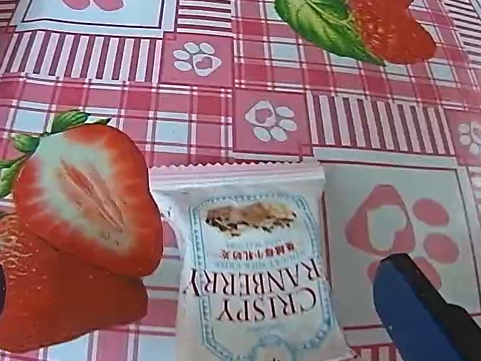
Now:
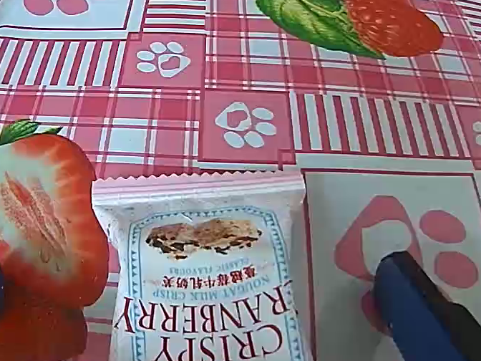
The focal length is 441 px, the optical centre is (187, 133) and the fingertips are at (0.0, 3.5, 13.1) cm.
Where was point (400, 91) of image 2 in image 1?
[398, 95]
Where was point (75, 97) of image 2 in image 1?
[120, 91]
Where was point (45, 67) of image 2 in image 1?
[89, 61]
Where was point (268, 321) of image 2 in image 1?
[305, 285]
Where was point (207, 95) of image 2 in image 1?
[238, 94]
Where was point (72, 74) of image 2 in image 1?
[115, 69]
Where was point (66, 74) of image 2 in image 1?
[110, 69]
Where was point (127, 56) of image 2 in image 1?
[165, 54]
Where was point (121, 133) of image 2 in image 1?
[165, 125]
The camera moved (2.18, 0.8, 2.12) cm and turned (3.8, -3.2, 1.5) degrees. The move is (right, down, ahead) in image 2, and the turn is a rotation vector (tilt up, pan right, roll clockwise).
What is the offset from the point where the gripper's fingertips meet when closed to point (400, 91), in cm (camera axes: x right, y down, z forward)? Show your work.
Match in image 1: (398, 95)
Lens distortion: too large to triangulate
Estimated depth ≈ 14.8 cm
Right of the camera ≈ 7.8 cm
Down from the camera ≈ -1.5 cm
Offset = (right, down, depth) − fingertips = (7.8, -1.5, 14.8) − (0.0, 3.5, 13.1) = (7.8, -5.0, 1.7) cm
Is that point where the fingertips would close? no
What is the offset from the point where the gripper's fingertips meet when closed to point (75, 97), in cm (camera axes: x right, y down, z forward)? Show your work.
Match in image 1: (120, 91)
Lens distortion: small
With the camera's turn undone = (120, 91) rotated by (-3.8, 3.2, -1.5) degrees = (145, 122)
Disparity in x = 145 − 75 = 70 px
Pixels from centre = 145 − 187 = -42 px
Depth = (focal length × move right − pixels from centre × move ahead) / disparity = (441 × 2.18 − (-42) × 2.12) / 70 = (961.38 − (-89.04)) / 70 = 1050.42 / 70 = 15.0 cm
Right of the camera = (x − centre x) × depth / focal length = (75 − 187) × 15.0 / 441 = -3.8 cm
Down from the camera = (y − centre y) × depth / focal length = (97 − 133) × 15.0 / 441 = -1.2 cm
Offset = (right, down, depth) − fingertips = (-3.8, -1.2, 15.0) − (0.0, 3.5, 13.1) = (-3.8, -4.7, 1.9) cm
Is that point where the fingertips would close? no
